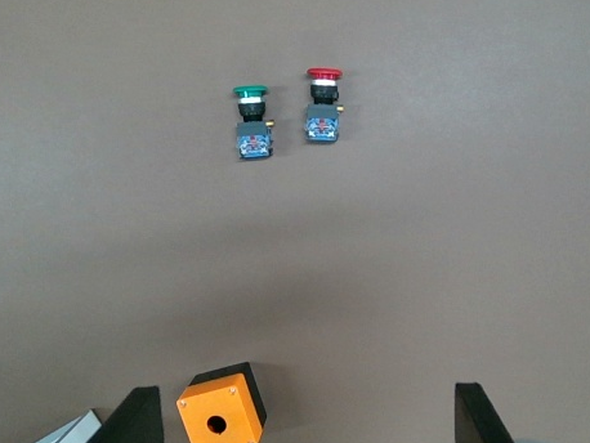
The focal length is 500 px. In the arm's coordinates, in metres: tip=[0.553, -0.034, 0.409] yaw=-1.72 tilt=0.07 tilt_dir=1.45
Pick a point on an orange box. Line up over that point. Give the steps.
Orange box: pixel (223, 412)
Going straight down, the gripper lands at: (355, 220)
Offset right in the image ≈ -0.145 m
Offset up in the image ≈ -0.205 m
Image right, in the arm's axes = (cos(yaw), sin(yaw)) = (cos(-1.72), sin(-1.72)) = (-0.149, -0.989)
Image up, in the arm's axes = (-sin(yaw), cos(yaw)) = (0.989, -0.149)
Move = offset right × image right + offset up × image up = -0.145 × (-0.149, -0.989) + (-0.205) × (0.989, -0.149) = (-0.181, 0.174) m
Target = tip + move = (0.553, -0.034) + (-0.181, 0.174) = (0.372, 0.140) m
Distance to move = √((-0.181)² + 0.174²) = 0.251 m
Already lined up (within 0.02 m)? 0.251 ≥ 0.02, so no
